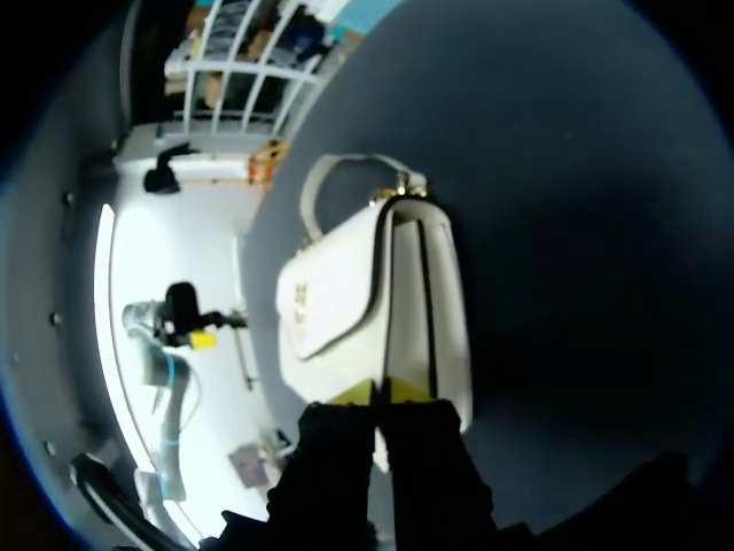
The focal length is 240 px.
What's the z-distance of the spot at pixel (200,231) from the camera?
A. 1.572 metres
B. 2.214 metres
B
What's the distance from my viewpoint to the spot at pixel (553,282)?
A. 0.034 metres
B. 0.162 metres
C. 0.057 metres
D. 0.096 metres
D
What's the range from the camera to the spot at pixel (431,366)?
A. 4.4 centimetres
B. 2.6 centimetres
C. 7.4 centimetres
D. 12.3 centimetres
D
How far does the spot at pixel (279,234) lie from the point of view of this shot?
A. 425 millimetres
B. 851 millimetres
A
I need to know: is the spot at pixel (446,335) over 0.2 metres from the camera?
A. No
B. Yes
A
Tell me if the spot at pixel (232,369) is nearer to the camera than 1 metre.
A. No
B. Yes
A
